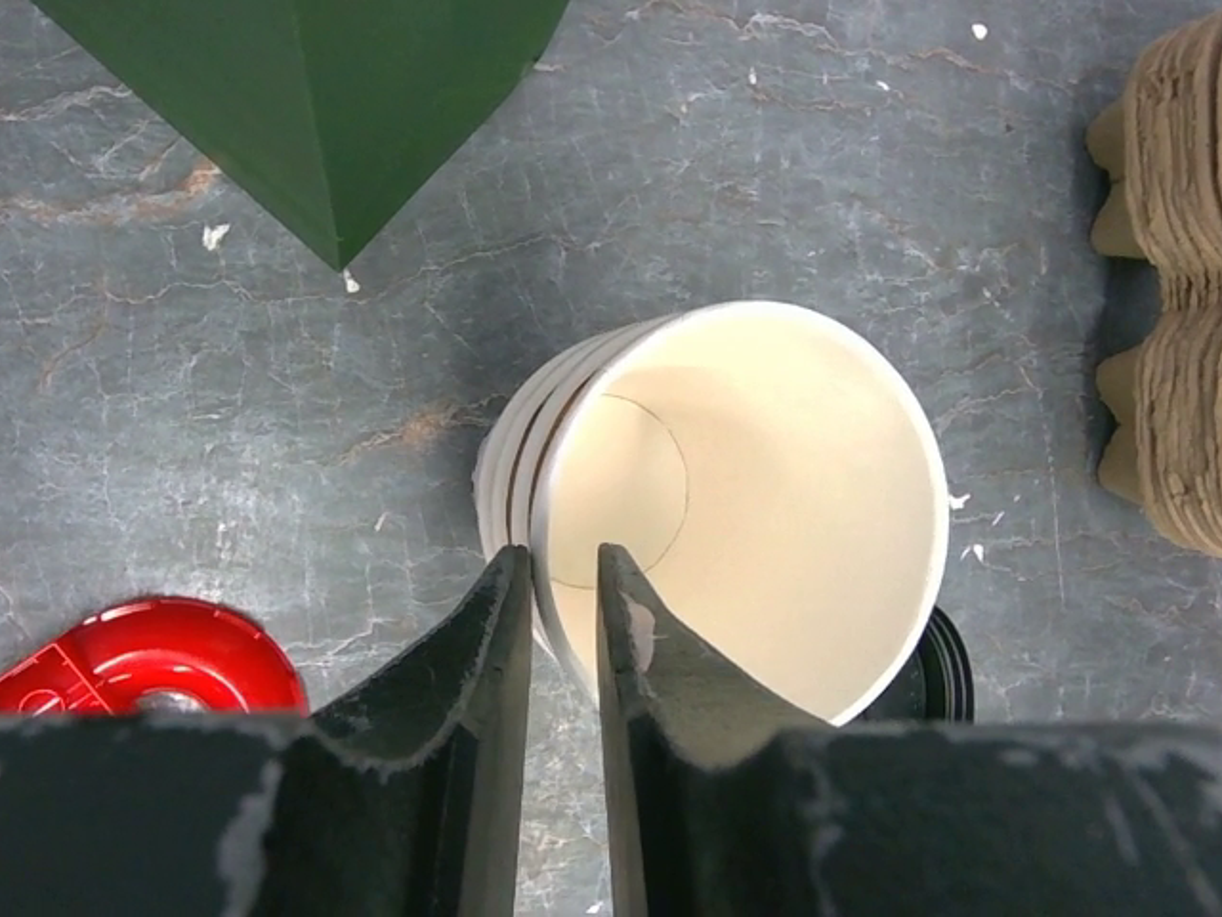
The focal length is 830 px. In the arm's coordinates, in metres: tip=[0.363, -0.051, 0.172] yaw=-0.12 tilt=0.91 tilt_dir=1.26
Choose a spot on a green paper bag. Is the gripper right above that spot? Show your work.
Green paper bag: at (325, 94)
Going straight down, the gripper lands at: (460, 514)
Gap right in the image ≈ -0.041 m
Gap up in the image ≈ 0.082 m
Image right, in the arm's axes = (cos(yaw), sin(yaw)) = (cos(-0.12), sin(-0.12)) = (0.993, -0.120)
Image up, in the arm's axes = (-sin(yaw), cos(yaw)) = (0.120, 0.993)
Move = gap right * image right + gap up * image up = -0.041 * (0.993, -0.120) + 0.082 * (0.120, 0.993) = (-0.031, 0.086) m
Goal = tip + move = (0.363, -0.051) + (-0.031, 0.086) = (0.332, 0.035) m
Distance to move = sqrt((-0.031)^2 + 0.086^2) = 0.091 m
Lined up (within 0.02 m)? 0.091 >= 0.02, so no
